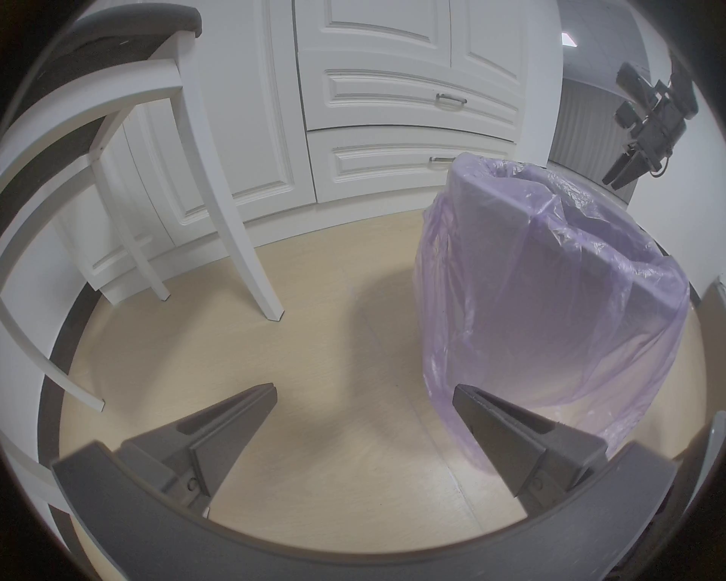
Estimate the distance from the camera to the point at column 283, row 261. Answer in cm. The depth is 45.7 centimeters.
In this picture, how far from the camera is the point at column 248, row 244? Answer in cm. It's about 23.5 centimeters away.
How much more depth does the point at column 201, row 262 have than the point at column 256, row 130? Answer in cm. Roughly 15.5 centimeters.
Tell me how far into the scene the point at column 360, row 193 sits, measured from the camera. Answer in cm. The depth is 51.3 centimeters.
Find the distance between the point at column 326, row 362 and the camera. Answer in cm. About 27.6 centimeters from the camera.
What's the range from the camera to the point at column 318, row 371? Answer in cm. Close to 26.7 centimeters.
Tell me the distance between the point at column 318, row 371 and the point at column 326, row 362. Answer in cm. Around 1.7 centimeters, point to point.
